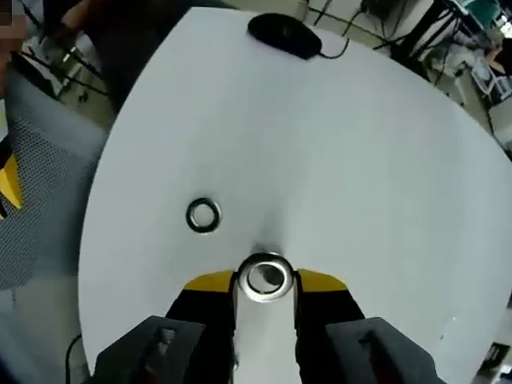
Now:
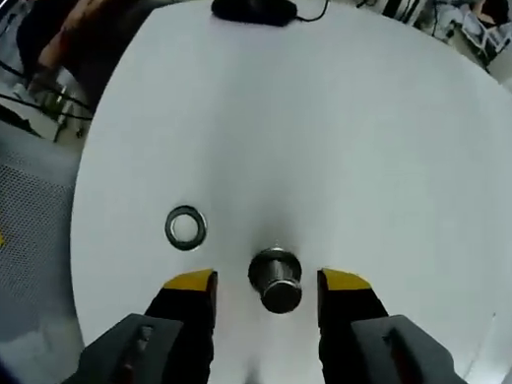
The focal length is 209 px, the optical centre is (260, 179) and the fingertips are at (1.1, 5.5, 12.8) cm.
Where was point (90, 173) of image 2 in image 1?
[115, 154]
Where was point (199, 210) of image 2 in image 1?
[216, 203]
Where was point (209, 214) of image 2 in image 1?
[224, 206]
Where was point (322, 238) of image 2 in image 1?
[306, 243]
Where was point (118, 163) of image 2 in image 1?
[146, 151]
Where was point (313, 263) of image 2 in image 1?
[296, 263]
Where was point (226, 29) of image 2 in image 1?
[257, 49]
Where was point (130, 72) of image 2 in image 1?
[164, 68]
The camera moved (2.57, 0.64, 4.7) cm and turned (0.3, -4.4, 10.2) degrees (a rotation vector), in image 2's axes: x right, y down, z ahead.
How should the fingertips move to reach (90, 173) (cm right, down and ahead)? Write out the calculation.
In image 1: (115, 154)
Lens distortion: too large to triangulate
Depth ≈ 16.8 cm
Right of the camera ≈ -18.2 cm
Down from the camera ≈ -0.6 cm
Offset = (right, down, depth) - fingertips = (-18.2, -0.6, 16.8) - (1.1, 5.5, 12.8) = (-19.3, -6.1, 4.0) cm
Is that point where the fingertips would close? no
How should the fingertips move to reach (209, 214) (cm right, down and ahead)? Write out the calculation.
In image 1: (224, 206)
Lens distortion: small
Corrected for the turn = (224, 206) rotated by (-0.3, 4.4, -10.2) degrees = (246, 211)
Disparity in x = 246 - 209 = 37 px
Pixels from centre = 246 - 260 = -14 px
Depth = (focal length * move right - pixels from centre * move ahead) / disparity = (209 * 2.57 - (-14) * 4.7) / 37 = (537.13 - (-65.8)) / 37 = 602.93 / 37 = 16.3 cm
Right of the camera = (x - centre x) * depth / focal length = (209 - 260) * 16.3 / 209 = -4.0 cm
Down from the camera = (y - centre y) * depth / focal length = (214 - 179) * 16.3 / 209 = 2.7 cm
Offset = (right, down, depth) - fingertips = (-4.0, 2.7, 16.3) - (1.1, 5.5, 12.8) = (-5.1, -2.8, 3.5) cm
Is that point where the fingertips would close? no
